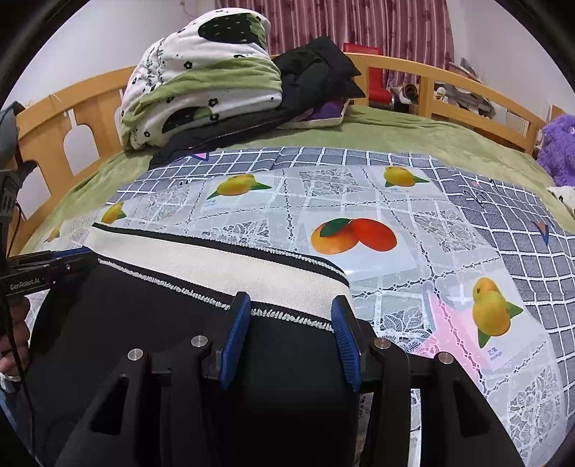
Seen from the camera, pixel (156, 115) lies at a depth of 45 cm.
The picture puts pixel (230, 85) at a depth of 40 cm.
The distance from the camera to pixel (190, 120) is 46 cm.
Pixel (245, 207) appears at a camera distance of 26 cm.
In terms of distance to the camera, between pixel (284, 147) and pixel (206, 212) the larger belongs to pixel (284, 147).
The range from the camera to pixel (428, 232) is 21 cm.
